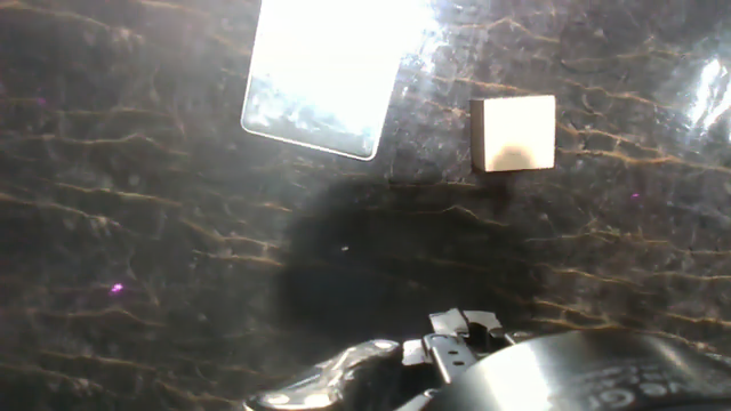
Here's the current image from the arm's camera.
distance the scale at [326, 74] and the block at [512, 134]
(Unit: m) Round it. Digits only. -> 0.15
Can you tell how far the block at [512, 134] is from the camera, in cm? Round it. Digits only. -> 36
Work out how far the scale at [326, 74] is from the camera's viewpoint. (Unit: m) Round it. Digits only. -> 0.39
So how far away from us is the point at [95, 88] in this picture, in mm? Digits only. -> 404
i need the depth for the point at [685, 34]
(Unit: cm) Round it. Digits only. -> 40
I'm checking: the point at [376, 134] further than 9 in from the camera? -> Yes
